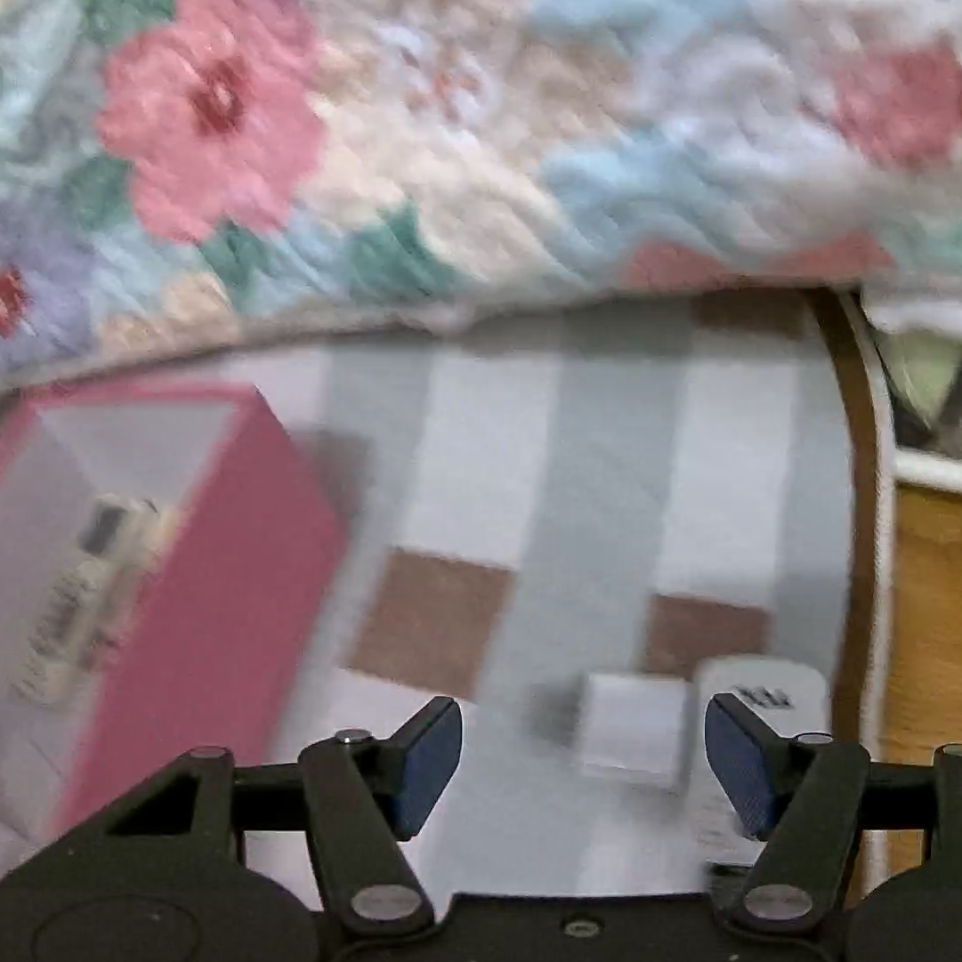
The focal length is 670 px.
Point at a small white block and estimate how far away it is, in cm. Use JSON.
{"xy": [631, 720], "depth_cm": 24.8}
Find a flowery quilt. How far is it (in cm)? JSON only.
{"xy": [136, 149], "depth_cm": 24.0}
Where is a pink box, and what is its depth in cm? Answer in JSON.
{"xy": [206, 664], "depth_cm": 23.1}
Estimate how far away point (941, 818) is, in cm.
6.8
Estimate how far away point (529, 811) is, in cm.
25.4
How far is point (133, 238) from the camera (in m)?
0.272
